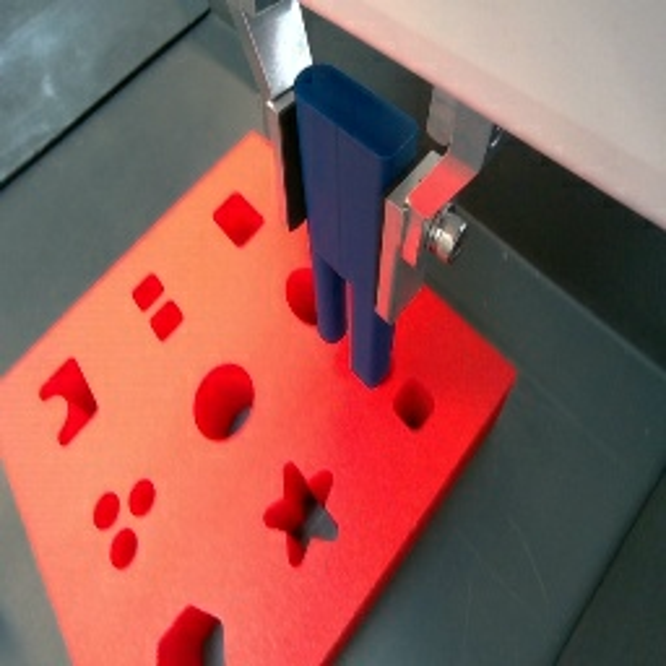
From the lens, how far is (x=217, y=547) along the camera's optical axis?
0.20m

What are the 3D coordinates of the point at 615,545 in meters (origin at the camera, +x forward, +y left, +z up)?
(0.217, -0.156, -0.086)

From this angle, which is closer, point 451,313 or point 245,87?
point 451,313

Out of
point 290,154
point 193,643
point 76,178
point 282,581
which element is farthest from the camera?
point 76,178

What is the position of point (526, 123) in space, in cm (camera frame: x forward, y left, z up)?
(7.0, -3.5, 2.7)

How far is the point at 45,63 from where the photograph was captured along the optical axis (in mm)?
422

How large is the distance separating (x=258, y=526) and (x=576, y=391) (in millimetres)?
200

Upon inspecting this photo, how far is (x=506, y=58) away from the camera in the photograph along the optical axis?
2.66 inches

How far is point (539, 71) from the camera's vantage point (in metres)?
0.07

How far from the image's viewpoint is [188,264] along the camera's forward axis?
0.890 feet

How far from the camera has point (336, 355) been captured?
0.23 metres

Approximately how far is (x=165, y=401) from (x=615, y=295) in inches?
10.92

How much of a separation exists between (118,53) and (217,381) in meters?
0.36

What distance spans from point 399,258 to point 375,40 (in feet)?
0.15

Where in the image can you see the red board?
(183, 443)

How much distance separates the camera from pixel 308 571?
189 millimetres

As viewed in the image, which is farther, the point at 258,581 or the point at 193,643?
the point at 193,643

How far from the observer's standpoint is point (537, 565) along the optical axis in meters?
0.22
